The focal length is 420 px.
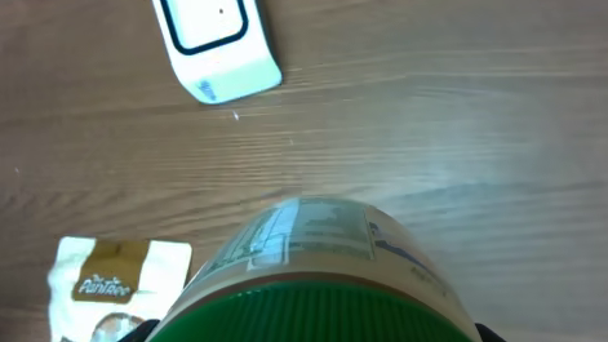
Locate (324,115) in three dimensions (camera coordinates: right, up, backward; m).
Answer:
(0.020, 0.052, -0.400)

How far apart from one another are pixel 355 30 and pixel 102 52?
11.32 inches

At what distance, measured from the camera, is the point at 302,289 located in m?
0.070

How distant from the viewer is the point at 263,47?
1.201 ft

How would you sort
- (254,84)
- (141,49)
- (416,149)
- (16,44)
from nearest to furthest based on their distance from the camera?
(416,149) < (254,84) < (141,49) < (16,44)

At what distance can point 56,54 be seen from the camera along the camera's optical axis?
1.649ft

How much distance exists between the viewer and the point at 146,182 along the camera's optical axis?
0.438 m

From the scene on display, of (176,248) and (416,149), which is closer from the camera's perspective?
(416,149)

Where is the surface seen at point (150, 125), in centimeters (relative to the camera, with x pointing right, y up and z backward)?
(-16.2, 4.7, -45.0)

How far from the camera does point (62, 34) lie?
19.93 inches

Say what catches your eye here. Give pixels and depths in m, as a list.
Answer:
- white scanner (213, 25): 0.372 m
- jar (311, 334): 0.060 m

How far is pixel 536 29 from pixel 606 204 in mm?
161

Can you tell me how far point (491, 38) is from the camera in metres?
0.372

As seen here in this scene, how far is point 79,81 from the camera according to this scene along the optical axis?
0.486 metres

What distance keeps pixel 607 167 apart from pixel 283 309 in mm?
363

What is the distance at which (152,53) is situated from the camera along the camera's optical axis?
18.35 inches

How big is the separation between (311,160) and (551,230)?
0.699ft

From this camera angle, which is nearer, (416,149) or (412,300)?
(412,300)
